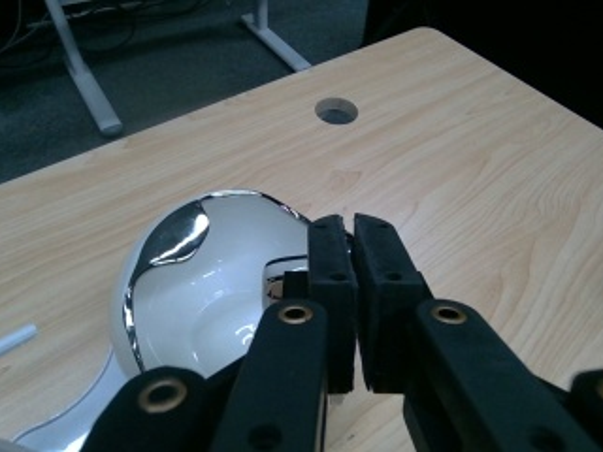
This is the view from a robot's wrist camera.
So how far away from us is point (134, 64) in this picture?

Its depth is about 158.1 cm.

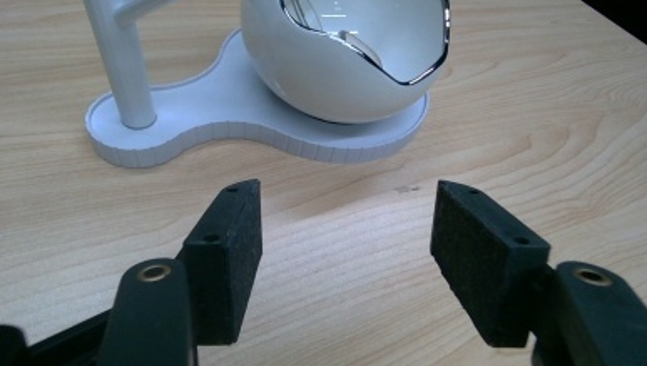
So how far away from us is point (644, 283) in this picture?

Its depth is about 24.4 cm.

